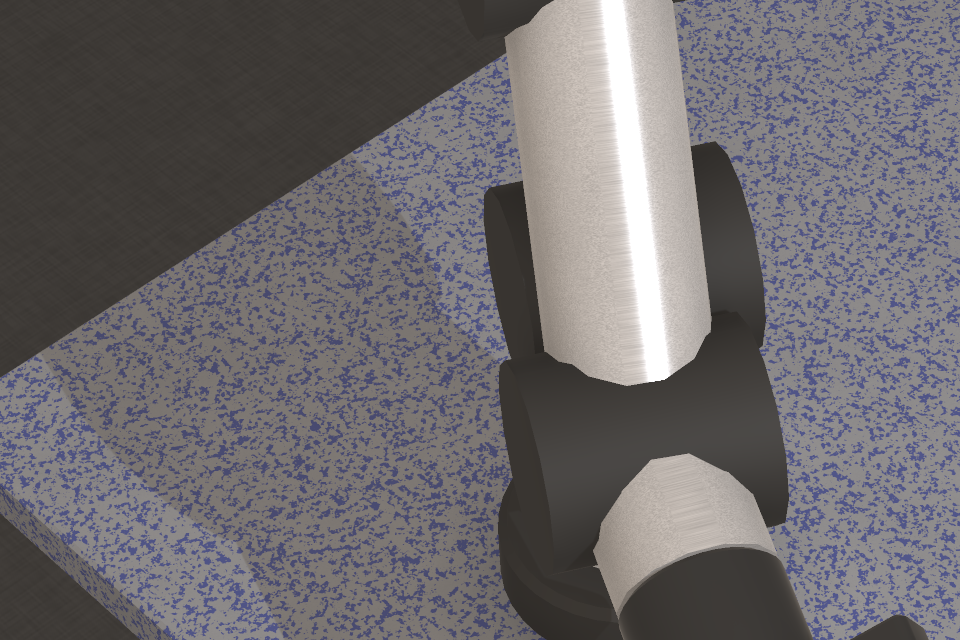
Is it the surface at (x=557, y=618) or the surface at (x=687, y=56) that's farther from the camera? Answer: The surface at (x=687, y=56).
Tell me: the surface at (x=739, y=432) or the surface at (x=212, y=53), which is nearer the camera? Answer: Going with the surface at (x=739, y=432).
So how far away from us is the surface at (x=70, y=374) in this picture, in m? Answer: 1.7 m, roughly.
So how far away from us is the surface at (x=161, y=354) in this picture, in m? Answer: Around 1.8 m.
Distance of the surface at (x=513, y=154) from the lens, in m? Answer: About 1.8 m.
